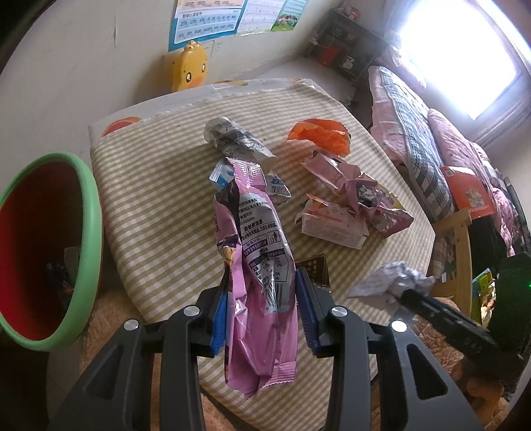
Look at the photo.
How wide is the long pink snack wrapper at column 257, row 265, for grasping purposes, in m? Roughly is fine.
0.04 m

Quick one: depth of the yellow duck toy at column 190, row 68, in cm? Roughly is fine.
47 cm

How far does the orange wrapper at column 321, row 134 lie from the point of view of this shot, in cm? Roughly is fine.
26 cm

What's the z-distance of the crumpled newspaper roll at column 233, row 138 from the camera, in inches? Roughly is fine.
9 in

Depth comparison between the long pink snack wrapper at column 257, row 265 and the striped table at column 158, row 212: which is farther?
The striped table

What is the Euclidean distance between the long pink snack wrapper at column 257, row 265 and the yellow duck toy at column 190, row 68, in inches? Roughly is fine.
26 in

